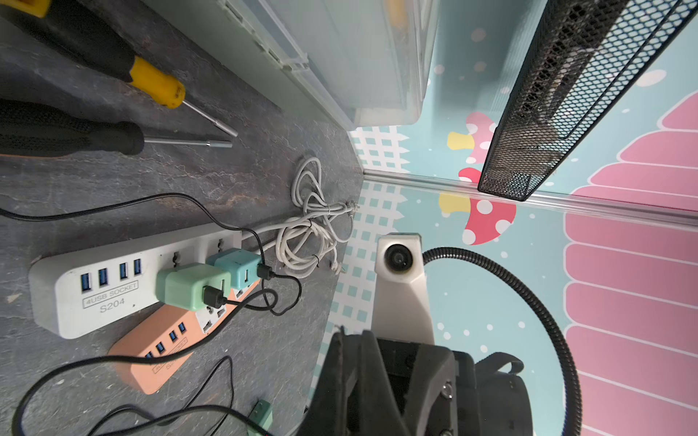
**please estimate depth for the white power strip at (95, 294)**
It's 174 mm away.

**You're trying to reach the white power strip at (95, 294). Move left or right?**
Going by the photo, left.

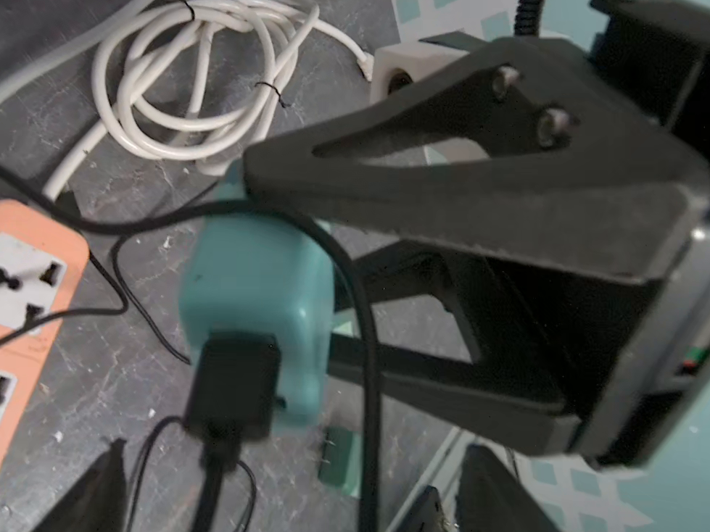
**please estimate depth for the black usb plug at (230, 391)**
It's 78 mm away.

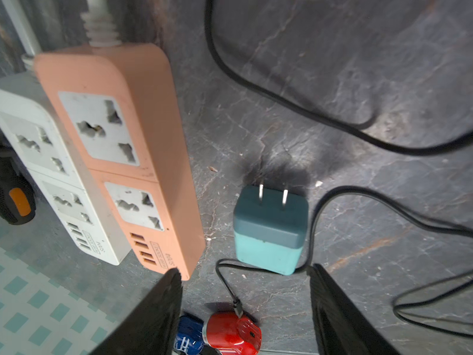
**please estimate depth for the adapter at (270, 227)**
It's 106 mm away.

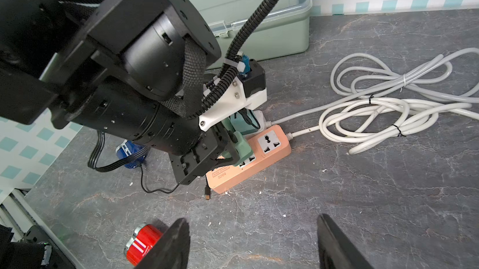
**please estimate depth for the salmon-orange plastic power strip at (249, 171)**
It's 342 mm away.

